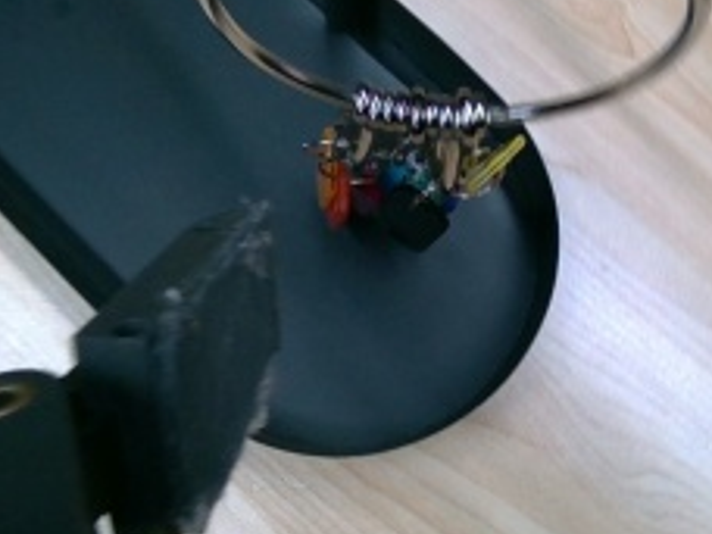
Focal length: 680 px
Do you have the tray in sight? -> Yes
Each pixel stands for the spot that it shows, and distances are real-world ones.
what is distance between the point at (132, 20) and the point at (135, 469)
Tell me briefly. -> Somewhere around 0.259 m.
